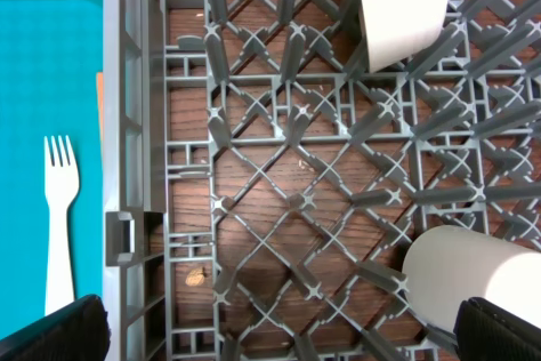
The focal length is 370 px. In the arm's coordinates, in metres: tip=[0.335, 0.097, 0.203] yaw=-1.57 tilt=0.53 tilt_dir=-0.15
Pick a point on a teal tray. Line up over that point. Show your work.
Teal tray: at (15, 26)
Going straight down, the gripper lands at: (261, 247)
Error right in the image ≈ -0.204 m
Error up in the image ≈ 0.178 m
Image right, in the arm's axes = (cos(yaw), sin(yaw)) = (cos(-1.57), sin(-1.57)) = (0.001, -1.000)
Image up, in the arm's axes = (-sin(yaw), cos(yaw)) = (1.000, 0.001)
Move = error right × image right + error up × image up = -0.204 × (0.001, -1.000) + 0.178 × (1.000, 0.001) = (0.178, 0.204) m
New position = tip + move = (0.335, 0.097) + (0.178, 0.204) = (0.513, 0.301) m
Distance to move = √(0.178² + 0.204²) = 0.271 m
Already lined up (within 0.02 m)? 0.271 ≥ 0.02, so no
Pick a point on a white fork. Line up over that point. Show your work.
White fork: at (61, 165)
Going straight down, the gripper lands at: (261, 247)
Error right in the image ≈ -0.158 m
Error up in the image ≈ 0.063 m
Image right, in the arm's axes = (cos(yaw), sin(yaw)) = (cos(-1.57), sin(-1.57)) = (0.001, -1.000)
Image up, in the arm's axes = (-sin(yaw), cos(yaw)) = (1.000, 0.001)
Move = error right × image right + error up × image up = -0.158 × (0.001, -1.000) + 0.063 × (1.000, 0.001) = (0.063, 0.158) m
New position = tip + move = (0.335, 0.097) + (0.063, 0.158) = (0.398, 0.255) m
Distance to move = √(0.063² + 0.158²) = 0.170 m
Already lined up (within 0.02 m)? 0.170 ≥ 0.02, so no
